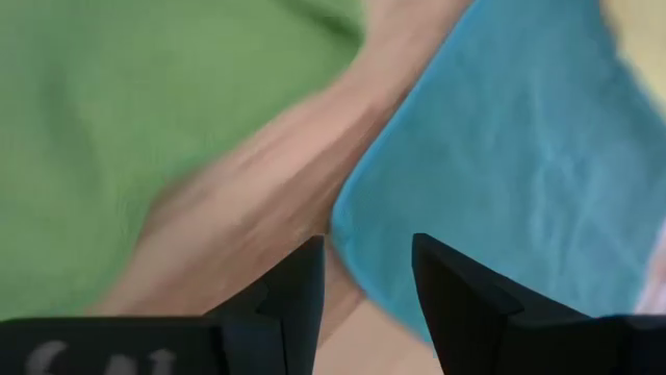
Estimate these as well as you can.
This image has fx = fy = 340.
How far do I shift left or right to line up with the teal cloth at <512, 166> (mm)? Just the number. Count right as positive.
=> 113
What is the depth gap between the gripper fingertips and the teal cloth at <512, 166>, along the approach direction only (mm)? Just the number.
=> 131
